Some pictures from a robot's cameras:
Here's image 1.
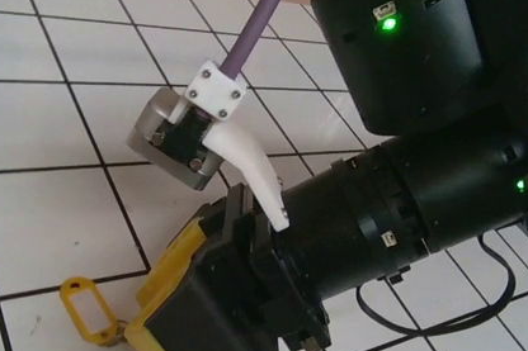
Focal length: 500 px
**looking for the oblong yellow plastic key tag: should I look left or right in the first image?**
Left.

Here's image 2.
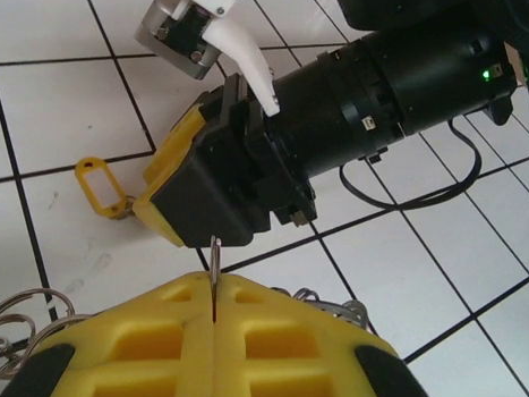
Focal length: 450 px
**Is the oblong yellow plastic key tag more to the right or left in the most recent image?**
Left.

